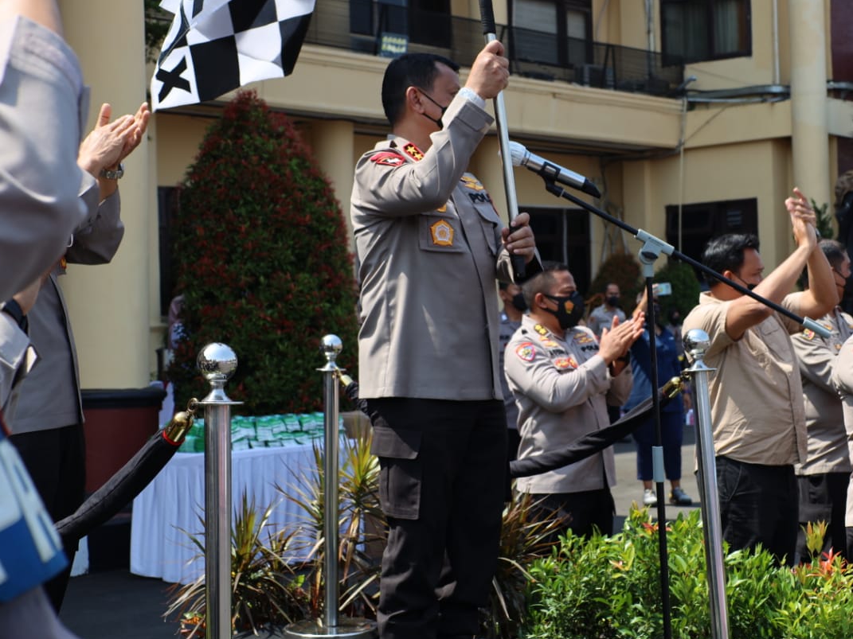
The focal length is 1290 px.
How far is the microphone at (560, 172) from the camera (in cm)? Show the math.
Edge pixels: (509, 150), (600, 196)
Real span across the view ≈ 35.6 cm
Span in pixels = sqrt((600 - 509)^2 + (196 - 150)^2) = 102 px
Distance = focal length * real span / span in pixels = 1290 * 35.6 / 102 = 450.2 cm
